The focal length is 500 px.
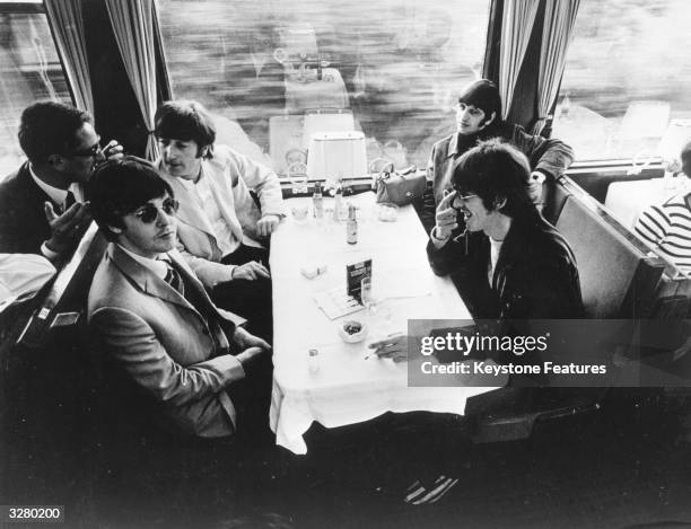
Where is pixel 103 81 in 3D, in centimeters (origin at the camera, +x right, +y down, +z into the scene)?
(-139, -105, 284)

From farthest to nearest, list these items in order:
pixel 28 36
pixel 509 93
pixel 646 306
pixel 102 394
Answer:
pixel 509 93, pixel 28 36, pixel 646 306, pixel 102 394

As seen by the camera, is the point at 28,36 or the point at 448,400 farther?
the point at 28,36

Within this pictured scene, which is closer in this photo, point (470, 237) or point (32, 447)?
point (32, 447)

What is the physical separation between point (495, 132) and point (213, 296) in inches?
75.7

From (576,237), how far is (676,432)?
1.05 m

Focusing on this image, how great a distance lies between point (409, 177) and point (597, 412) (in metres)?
1.58

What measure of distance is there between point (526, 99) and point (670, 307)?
1741 millimetres

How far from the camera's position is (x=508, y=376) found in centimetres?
186

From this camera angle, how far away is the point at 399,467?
219 cm

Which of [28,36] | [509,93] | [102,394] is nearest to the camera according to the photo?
[102,394]

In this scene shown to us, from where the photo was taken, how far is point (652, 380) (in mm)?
2312

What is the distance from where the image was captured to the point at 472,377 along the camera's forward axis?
1805 mm

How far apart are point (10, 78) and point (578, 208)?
3.06m

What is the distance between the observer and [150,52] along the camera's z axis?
2.82m

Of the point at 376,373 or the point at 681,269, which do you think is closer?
the point at 376,373

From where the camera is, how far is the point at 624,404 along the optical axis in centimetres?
252

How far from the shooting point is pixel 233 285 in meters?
2.54

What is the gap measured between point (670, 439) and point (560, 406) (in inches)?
35.2

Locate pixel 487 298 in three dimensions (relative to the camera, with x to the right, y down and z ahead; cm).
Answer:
(66, 16, 230)

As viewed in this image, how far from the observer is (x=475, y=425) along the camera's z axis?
79.0 inches

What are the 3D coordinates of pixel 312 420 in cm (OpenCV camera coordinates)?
(-12, 57, 183)

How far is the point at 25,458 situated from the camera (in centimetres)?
175
